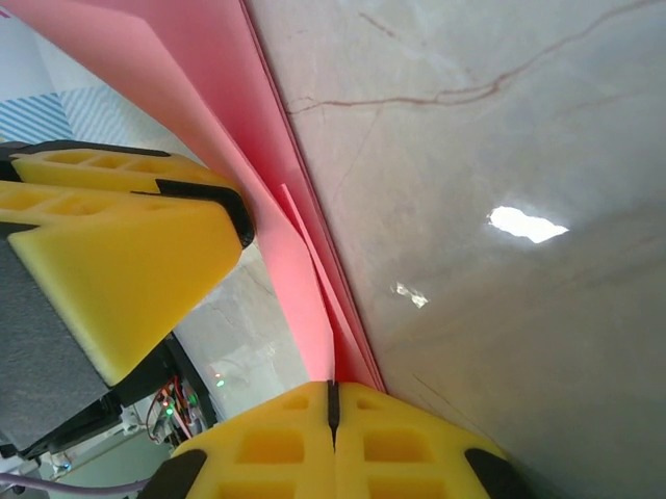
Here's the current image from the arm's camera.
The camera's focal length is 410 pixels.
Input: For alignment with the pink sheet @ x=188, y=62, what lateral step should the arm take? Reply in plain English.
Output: To be in line with the pink sheet @ x=188, y=62, the fingertips should slide 3.0 centimetres left.
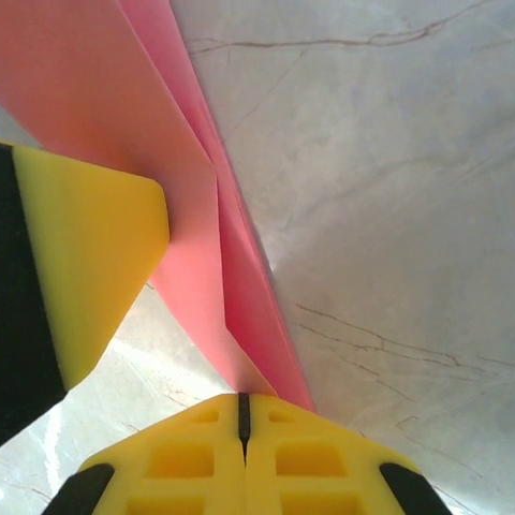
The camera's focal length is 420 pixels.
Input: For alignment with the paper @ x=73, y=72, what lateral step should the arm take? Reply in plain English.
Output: To be in line with the paper @ x=73, y=72, the fingertips should slide 3.6 centimetres left.
